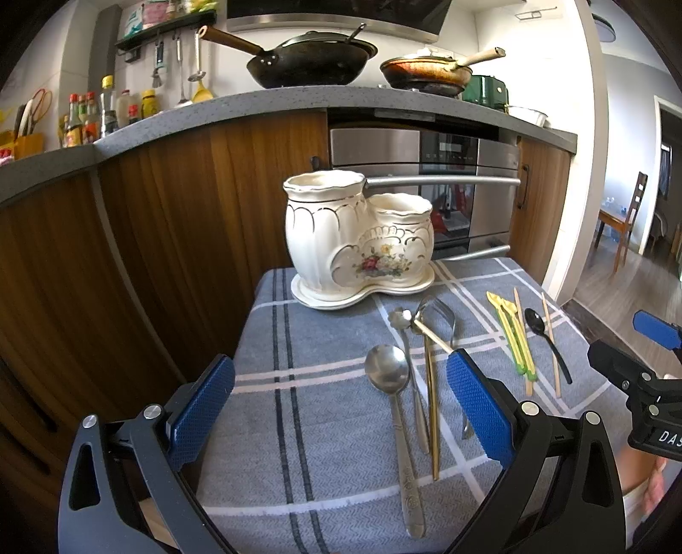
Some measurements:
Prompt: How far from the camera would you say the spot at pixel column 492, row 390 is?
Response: approximately 7.5 centimetres

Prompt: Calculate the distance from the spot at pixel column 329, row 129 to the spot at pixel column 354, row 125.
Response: approximately 5.9 centimetres

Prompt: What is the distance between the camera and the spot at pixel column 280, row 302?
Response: approximately 33.9 centimetres

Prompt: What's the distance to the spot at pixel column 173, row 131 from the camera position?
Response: approximately 31.8 centimetres

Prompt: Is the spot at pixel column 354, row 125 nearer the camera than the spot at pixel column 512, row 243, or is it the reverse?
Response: the spot at pixel column 354, row 125

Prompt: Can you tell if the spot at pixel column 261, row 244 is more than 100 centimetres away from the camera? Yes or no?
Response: no

